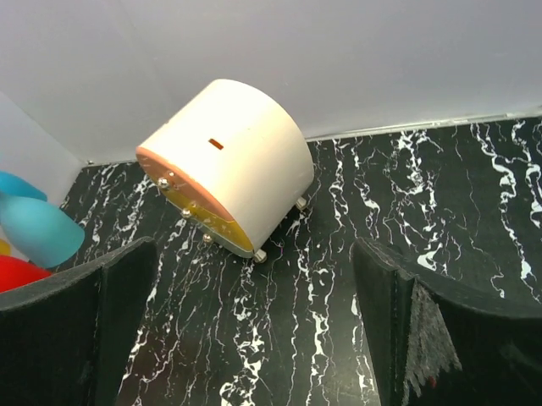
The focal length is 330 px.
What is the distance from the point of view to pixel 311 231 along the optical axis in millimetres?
597

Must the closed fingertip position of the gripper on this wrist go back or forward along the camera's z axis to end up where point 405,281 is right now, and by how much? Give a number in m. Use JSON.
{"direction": "back", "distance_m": 0.055}

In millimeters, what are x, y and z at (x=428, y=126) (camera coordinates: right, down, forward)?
(310, -157, 653)

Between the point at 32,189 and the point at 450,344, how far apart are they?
2.220 feet

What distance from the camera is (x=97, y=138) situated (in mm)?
873

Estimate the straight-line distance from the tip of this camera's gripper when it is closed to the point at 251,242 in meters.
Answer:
0.33

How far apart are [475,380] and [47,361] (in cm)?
9.1

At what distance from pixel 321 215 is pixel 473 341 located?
0.55 meters

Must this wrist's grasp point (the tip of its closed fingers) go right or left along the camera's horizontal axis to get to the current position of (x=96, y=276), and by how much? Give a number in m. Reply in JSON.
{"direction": "left", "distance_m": 0.043}

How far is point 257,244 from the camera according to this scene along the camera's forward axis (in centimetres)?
49.9

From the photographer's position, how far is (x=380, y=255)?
0.12 metres

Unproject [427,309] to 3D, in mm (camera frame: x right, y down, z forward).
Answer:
(39, 26, 83)

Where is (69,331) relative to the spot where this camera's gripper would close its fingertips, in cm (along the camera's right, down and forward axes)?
(-4.1, 1.4, -6.9)

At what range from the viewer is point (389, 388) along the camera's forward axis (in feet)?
0.35

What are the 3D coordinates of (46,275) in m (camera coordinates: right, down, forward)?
(-0.312, 0.096, 0.456)

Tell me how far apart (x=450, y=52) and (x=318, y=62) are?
22.5 cm

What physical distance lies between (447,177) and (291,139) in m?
0.30

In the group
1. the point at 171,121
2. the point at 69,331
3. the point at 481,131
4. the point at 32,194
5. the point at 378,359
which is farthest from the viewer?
the point at 481,131

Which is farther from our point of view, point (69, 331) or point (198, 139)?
point (198, 139)

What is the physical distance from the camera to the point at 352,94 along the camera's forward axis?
0.65 m

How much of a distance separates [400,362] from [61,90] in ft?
2.94

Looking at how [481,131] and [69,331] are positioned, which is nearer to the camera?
[69,331]

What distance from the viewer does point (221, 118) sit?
17.85 inches

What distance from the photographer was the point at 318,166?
679 mm

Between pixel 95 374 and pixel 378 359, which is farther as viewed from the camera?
pixel 378 359

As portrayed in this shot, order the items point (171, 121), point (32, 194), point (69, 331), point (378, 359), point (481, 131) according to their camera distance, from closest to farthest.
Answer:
point (69, 331), point (378, 359), point (171, 121), point (32, 194), point (481, 131)

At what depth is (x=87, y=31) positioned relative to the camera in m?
0.63
